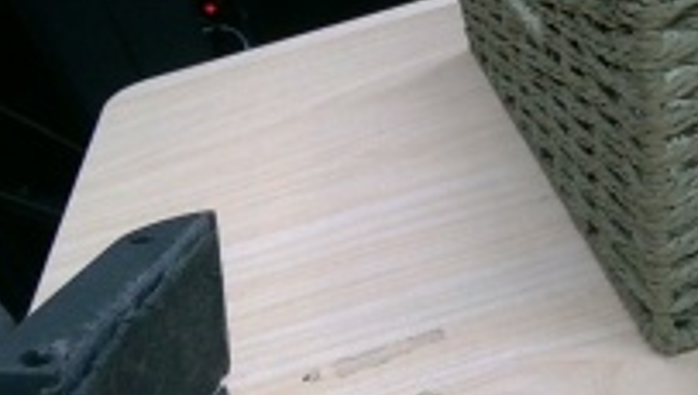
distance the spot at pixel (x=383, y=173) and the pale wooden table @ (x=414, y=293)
roughly 88 mm

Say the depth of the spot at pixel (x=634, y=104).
roughly 185 mm

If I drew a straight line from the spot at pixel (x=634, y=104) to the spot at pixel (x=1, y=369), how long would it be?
roughly 160 mm

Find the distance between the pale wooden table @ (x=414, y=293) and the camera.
roughly 282 mm

